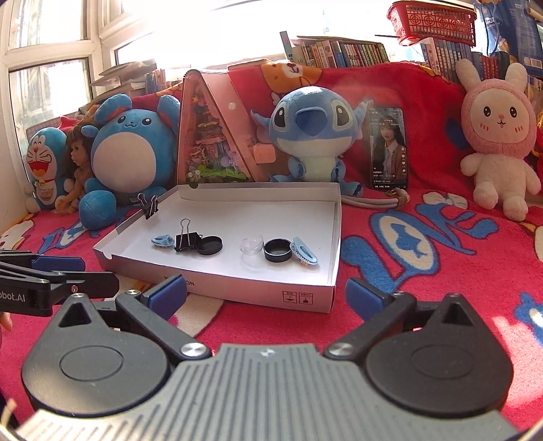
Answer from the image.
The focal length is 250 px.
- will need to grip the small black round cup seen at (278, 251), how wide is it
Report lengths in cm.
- 3.2 cm
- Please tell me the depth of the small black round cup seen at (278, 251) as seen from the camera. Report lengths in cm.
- I'd say 29.3 cm.
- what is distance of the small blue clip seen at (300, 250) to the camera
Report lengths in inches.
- It's 11.0 in away.
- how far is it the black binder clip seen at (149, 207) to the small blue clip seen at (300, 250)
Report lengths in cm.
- Close to 26.1 cm.
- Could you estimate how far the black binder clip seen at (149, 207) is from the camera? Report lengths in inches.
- Looks like 15.2 in.
